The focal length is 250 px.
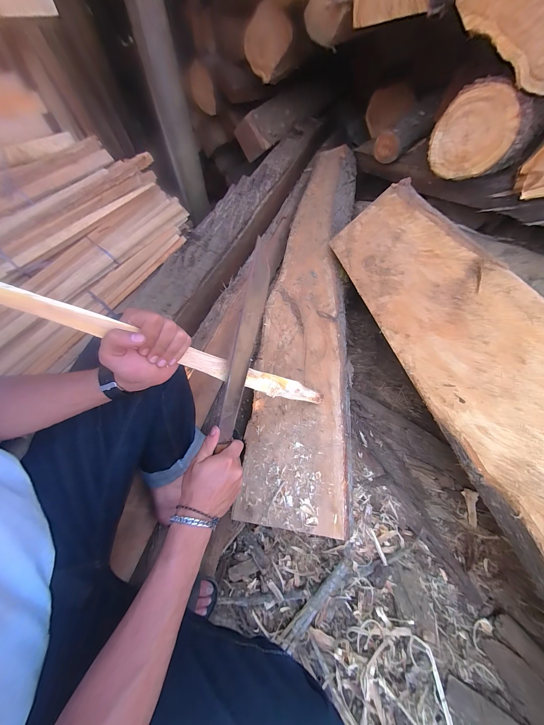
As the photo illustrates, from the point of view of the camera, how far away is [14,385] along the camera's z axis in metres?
0.311

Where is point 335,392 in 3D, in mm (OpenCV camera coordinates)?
(170, 79, 657)

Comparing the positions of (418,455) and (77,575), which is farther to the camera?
(418,455)

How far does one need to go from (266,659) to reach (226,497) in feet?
0.567

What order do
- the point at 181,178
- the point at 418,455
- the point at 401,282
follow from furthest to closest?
the point at 181,178 → the point at 418,455 → the point at 401,282

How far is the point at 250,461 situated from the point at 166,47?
1621 mm

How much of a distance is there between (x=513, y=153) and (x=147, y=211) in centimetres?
115.8

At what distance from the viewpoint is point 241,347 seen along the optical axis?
372 millimetres

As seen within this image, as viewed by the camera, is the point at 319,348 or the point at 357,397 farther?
the point at 357,397

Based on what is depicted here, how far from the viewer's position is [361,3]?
2.471 feet

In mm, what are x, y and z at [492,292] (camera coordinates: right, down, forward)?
(476, -150, 533)

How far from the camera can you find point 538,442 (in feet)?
1.427

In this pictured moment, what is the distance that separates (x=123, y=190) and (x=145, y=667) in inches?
45.98

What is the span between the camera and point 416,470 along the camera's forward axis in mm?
717

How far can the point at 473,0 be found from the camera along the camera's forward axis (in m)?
0.559

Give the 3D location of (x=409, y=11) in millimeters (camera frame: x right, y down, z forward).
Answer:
(399, -1019, 717)

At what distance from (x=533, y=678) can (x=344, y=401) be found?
653 millimetres

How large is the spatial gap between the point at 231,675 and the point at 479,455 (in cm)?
52.4

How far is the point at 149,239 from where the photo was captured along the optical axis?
93.1cm

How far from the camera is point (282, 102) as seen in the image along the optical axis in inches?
58.46

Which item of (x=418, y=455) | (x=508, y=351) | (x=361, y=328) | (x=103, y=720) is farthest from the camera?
(x=361, y=328)

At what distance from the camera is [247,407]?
79.0cm

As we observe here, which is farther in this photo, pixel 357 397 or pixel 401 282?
pixel 357 397
